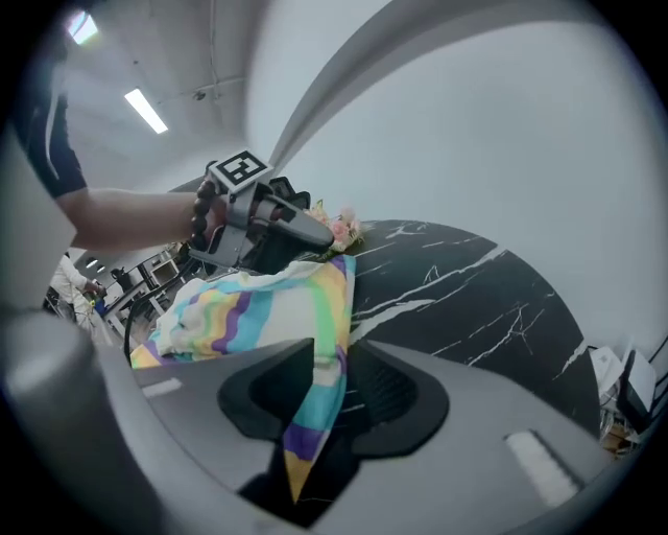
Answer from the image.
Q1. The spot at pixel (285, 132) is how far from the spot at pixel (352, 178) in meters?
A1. I'd say 0.875 metres.

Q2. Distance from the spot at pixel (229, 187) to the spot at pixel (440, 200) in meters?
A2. roughly 0.697 metres

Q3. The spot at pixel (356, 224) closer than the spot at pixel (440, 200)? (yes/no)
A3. yes

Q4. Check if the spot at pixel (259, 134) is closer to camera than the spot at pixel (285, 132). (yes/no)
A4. no

